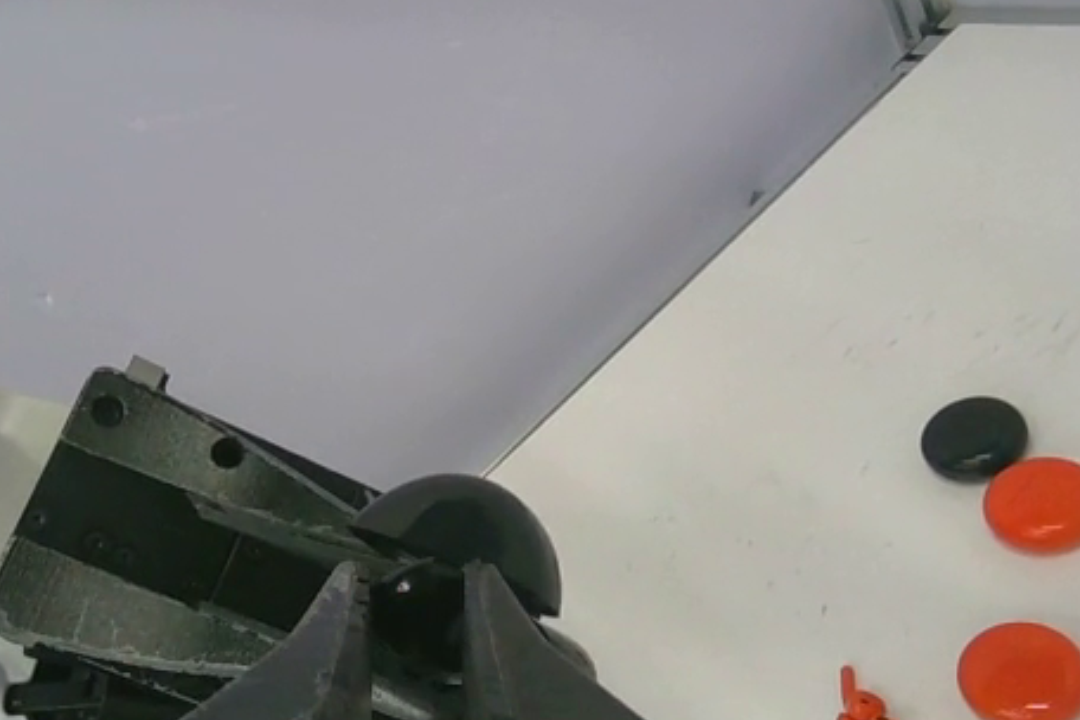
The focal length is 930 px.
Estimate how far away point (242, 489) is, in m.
0.214
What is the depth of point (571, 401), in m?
0.717
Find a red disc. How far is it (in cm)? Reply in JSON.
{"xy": [1024, 678], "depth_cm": 38.5}
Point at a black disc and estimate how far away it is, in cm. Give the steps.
Position in the image: (976, 436)
Edges: (957, 404), (993, 476)
Span in pixels = sqrt((993 - 957)^2 + (476 - 404)^2) = 80 px
Real span ≈ 4.3 cm
Distance from the camera = focal length * real span / span in pixels = 930 * 4.3 / 80 = 50.0 cm
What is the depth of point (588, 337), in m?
0.810
